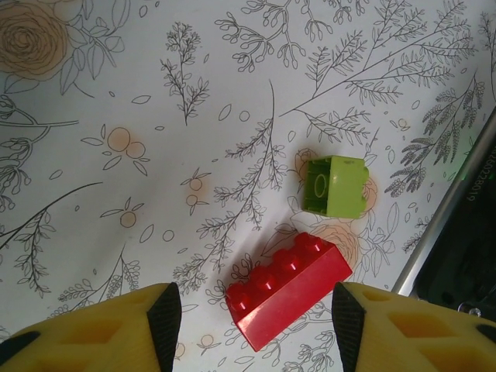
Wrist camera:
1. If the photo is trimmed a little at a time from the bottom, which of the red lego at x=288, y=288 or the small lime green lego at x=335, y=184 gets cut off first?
the red lego
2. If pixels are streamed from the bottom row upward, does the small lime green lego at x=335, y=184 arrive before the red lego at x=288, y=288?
no
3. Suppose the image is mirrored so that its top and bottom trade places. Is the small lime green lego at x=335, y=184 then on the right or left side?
right
